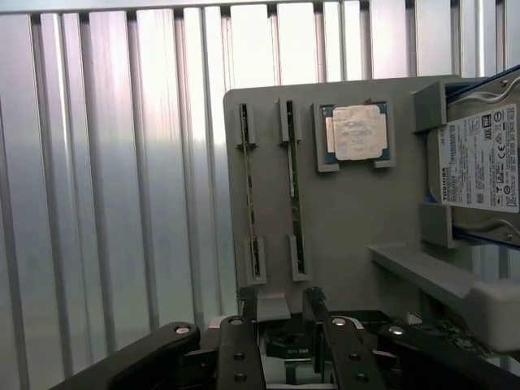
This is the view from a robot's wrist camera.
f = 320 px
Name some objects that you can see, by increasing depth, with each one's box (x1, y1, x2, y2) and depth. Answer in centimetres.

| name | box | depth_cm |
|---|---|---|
| green circuit board | [413, 319, 497, 358] | 23.3 |
| gray plastic holder | [234, 103, 256, 148] | 24.7 |
| gray plastic holder | [412, 78, 483, 133] | 24.8 |
| gray plastic holder | [418, 202, 468, 249] | 25.3 |
| gray plastic holder | [244, 237, 266, 285] | 25.4 |
| gray plastic holder | [312, 95, 396, 173] | 26.1 |

